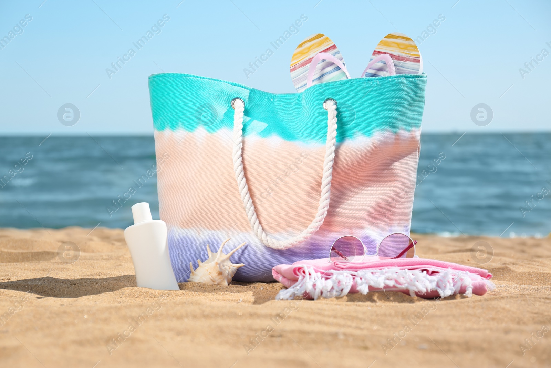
Checking the flip flop near (x=318, y=62) against the white plastic bottle near (x=150, y=250), the one with less depth is the white plastic bottle.
Checking the conch shell near (x=215, y=267) against the pink beach towel near (x=379, y=278), the one with less depth is the pink beach towel.
The estimated depth of the ombre beach bag near (x=283, y=166) from the camera is 101.4 centimetres.
The distance between the camera and the surface at (x=229, y=196) comes out to 102.4 centimetres.
The real-world distance between the conch shell near (x=215, y=267) and the sunglasses near (x=384, y=248) is approximately 27.7 centimetres.
The distance between the camera and the sunglasses near (x=384, y=248) comes out to 96.4 centimetres.
The depth of the surface at (x=175, y=158) is 105.4 centimetres.
